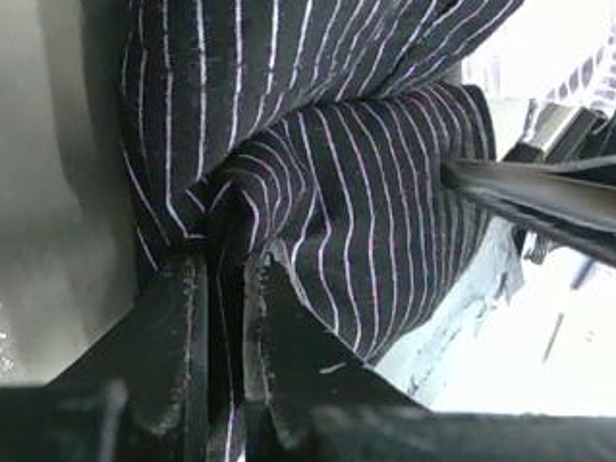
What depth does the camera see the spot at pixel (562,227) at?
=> 16.3 cm
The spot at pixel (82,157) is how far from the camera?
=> 12.2 cm
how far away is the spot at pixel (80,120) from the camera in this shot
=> 11.8 cm
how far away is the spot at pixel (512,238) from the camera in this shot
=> 44.7 cm
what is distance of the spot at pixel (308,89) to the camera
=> 13.5 cm
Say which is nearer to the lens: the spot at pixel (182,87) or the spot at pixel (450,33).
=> The spot at pixel (182,87)
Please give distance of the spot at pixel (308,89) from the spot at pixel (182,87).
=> 2.9 cm
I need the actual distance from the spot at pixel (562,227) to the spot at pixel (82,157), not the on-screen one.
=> 9.9 cm
